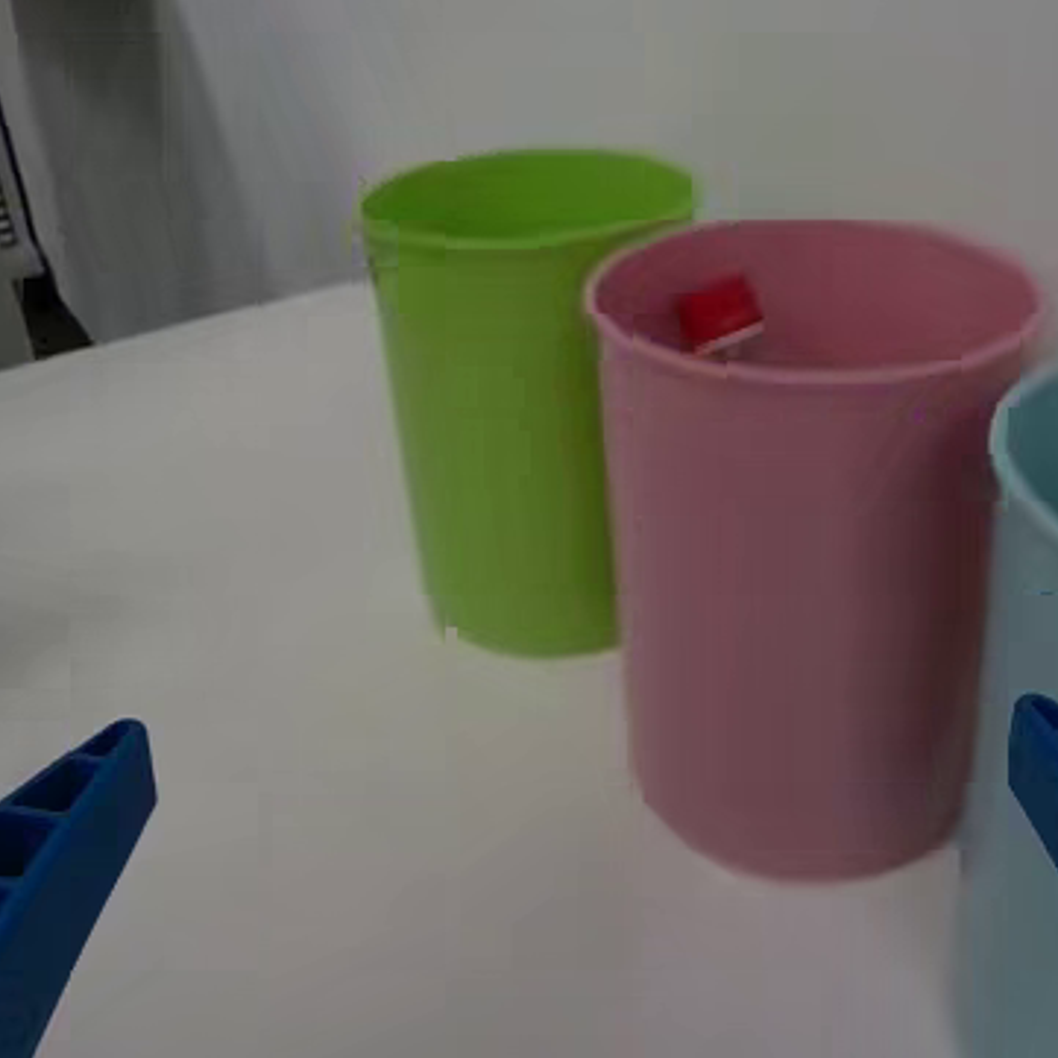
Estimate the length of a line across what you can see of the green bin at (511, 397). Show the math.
True size ≈ 26.6 cm
Opposite edges: (529, 150), (529, 657)
Size in pixels = 657 - 150 = 507 px
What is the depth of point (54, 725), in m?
0.558
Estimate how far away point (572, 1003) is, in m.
0.409
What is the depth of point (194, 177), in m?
1.652
